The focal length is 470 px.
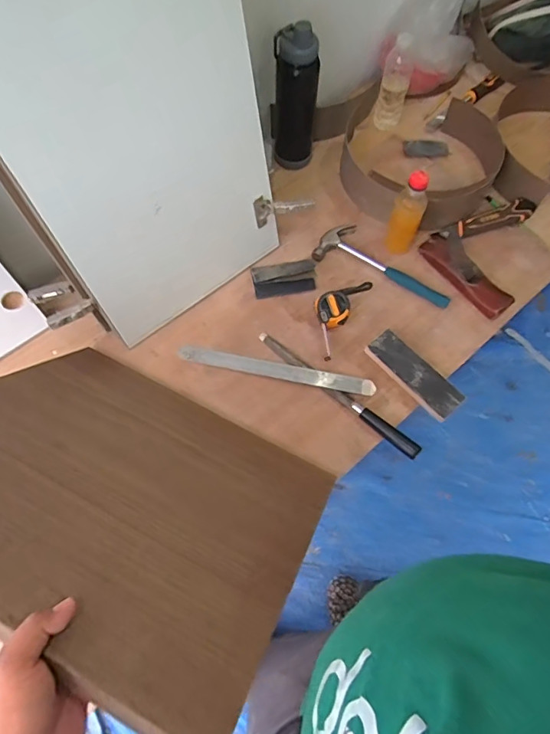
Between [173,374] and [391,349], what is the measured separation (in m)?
0.37

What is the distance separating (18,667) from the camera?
0.34m

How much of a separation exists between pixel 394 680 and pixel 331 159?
959mm

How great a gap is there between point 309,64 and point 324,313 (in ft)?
1.41

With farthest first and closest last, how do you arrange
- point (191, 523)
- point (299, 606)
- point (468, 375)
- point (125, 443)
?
point (468, 375), point (299, 606), point (125, 443), point (191, 523)

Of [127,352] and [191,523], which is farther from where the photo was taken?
[127,352]

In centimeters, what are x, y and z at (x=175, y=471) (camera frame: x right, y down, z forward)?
(-12.6, 13.3, 60.2)

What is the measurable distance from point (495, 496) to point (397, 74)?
42.01 inches

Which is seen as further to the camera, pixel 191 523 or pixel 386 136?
pixel 386 136

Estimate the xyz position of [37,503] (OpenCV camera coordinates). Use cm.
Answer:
(-24.1, 13.9, 48.2)

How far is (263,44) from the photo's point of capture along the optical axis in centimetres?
88.1

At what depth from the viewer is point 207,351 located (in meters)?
0.82

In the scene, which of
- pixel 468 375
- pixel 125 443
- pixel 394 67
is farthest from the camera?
pixel 468 375

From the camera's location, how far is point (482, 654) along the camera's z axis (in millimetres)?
255

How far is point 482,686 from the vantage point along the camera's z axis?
24.1 cm

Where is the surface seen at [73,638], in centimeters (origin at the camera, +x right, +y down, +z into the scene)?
(-16.2, 21.8, 38.1)

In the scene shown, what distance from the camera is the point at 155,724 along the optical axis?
348mm

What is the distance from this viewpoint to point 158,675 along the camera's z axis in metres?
0.38

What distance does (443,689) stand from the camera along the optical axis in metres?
0.25

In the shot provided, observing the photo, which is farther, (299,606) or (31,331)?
(299,606)

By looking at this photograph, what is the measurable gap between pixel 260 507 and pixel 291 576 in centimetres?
9.7

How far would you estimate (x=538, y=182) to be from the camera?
0.90 meters

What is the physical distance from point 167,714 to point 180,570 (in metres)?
0.13
